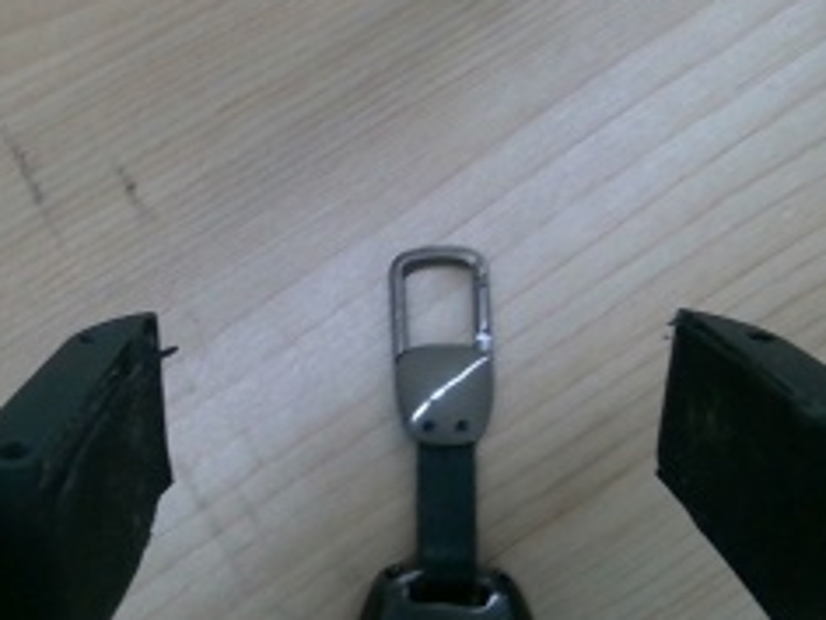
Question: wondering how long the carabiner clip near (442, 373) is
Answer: 0.043 m.

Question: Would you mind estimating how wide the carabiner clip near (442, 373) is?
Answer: 0.021 m.

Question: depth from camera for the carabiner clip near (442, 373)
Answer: 0.161 m.

